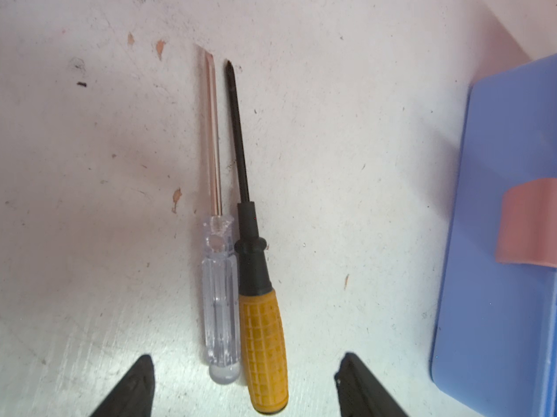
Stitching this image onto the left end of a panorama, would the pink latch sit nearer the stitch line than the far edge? Yes
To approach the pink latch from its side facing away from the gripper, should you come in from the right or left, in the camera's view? Right
